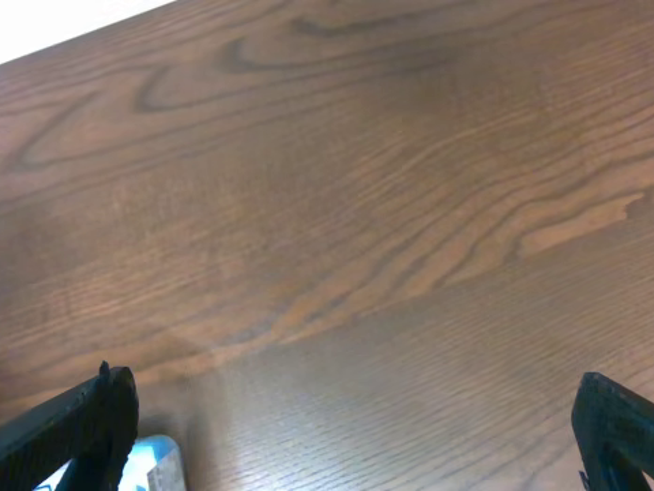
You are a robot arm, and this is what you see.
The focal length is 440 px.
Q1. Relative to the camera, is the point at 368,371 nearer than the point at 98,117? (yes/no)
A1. Yes

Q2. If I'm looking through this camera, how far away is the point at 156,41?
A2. 17.3 inches

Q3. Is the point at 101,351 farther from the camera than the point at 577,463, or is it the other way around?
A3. The point at 101,351

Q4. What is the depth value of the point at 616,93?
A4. 15.1 inches

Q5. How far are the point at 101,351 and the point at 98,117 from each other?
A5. 8.6 inches

